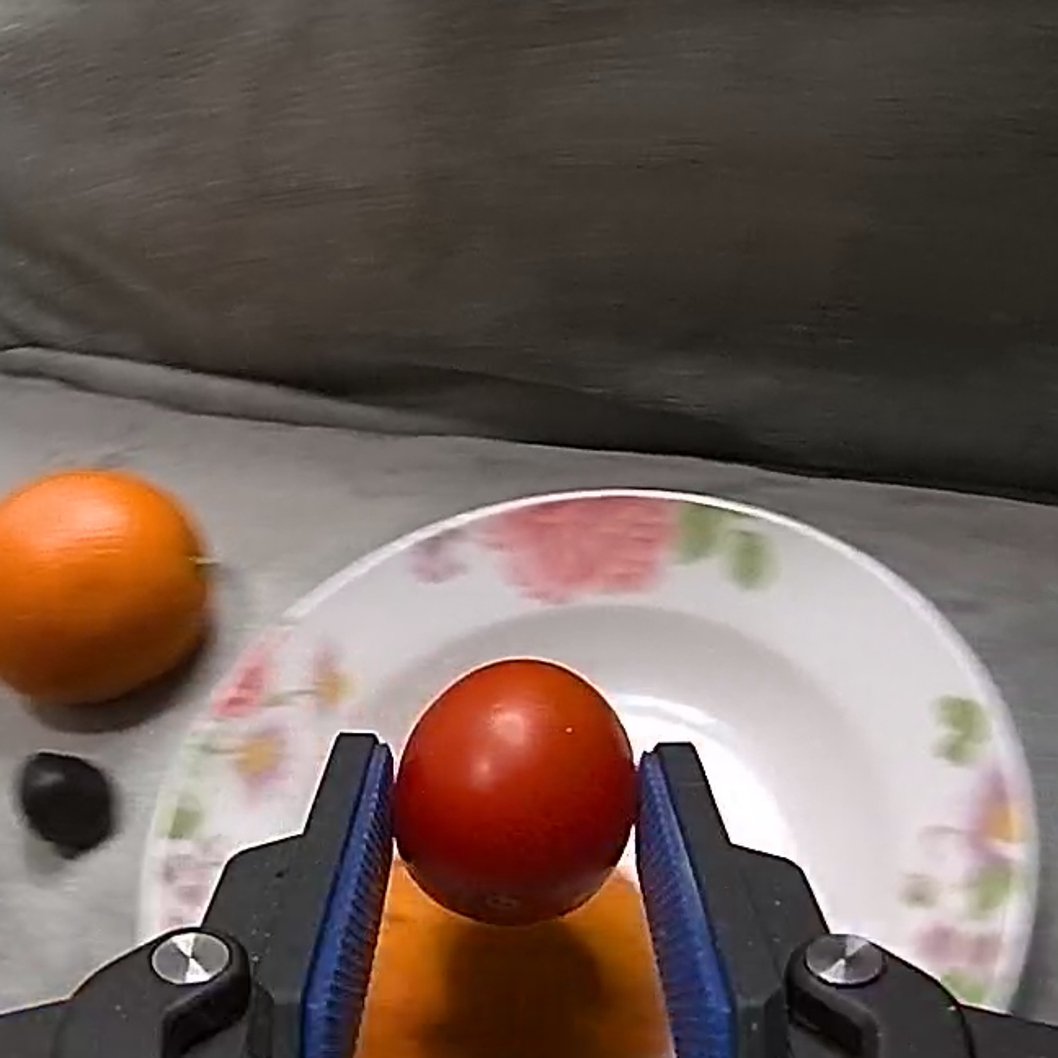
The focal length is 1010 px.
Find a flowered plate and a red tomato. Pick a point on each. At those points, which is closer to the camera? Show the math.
Flowered plate: pixel (825, 627), depth ≈ 21.7 cm
Red tomato: pixel (518, 791), depth ≈ 11.1 cm
Compare the depths: 11.1 < 21.7
Closer to the camera: red tomato
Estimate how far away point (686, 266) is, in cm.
25.7
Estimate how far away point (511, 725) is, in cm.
11.5
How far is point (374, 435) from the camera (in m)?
0.34
